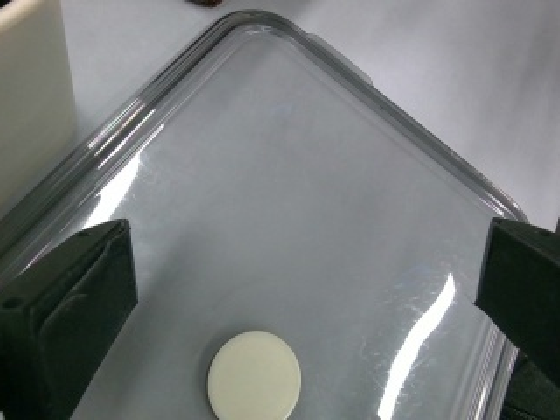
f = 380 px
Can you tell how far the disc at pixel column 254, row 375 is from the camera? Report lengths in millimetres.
roughly 138 mm
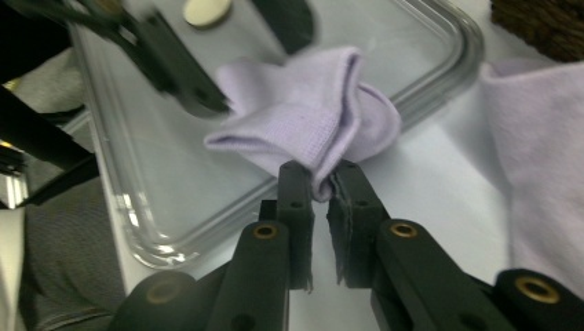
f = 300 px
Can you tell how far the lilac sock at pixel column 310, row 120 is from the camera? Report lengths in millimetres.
roughly 97 mm
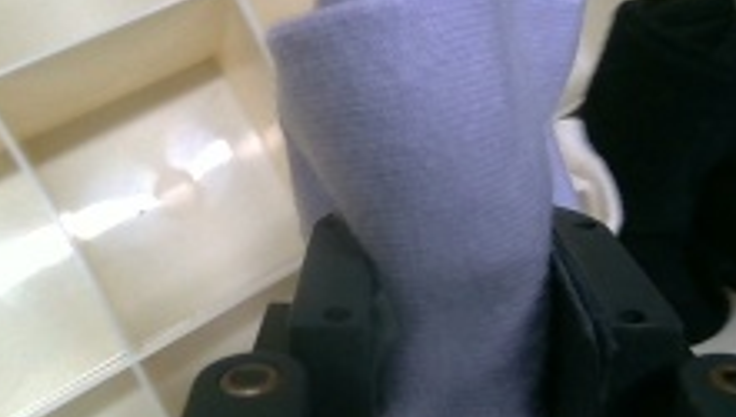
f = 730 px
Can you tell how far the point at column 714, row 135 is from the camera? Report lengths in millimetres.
roughly 155 mm
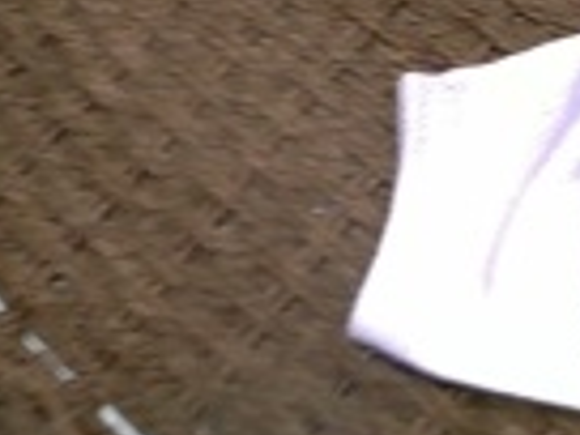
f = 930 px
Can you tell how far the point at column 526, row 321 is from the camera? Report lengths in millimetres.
roughly 222 mm
